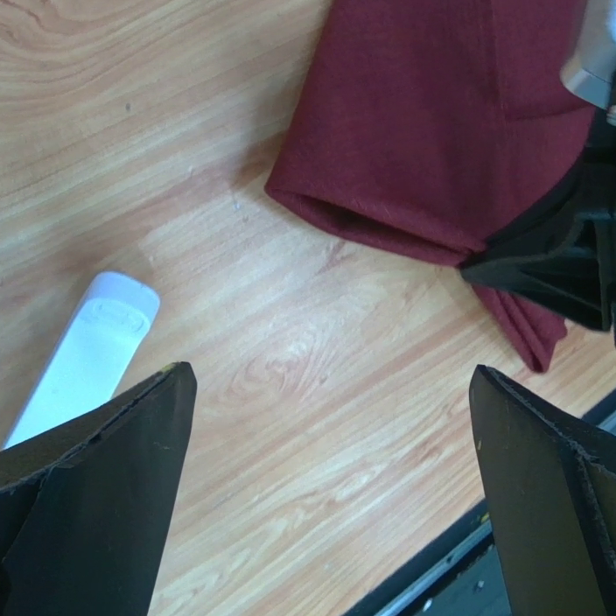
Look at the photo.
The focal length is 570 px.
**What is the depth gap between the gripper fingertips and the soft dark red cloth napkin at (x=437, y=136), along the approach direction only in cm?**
19.8 centimetres.

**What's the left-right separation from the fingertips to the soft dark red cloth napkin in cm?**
Right: 5.7 centimetres.

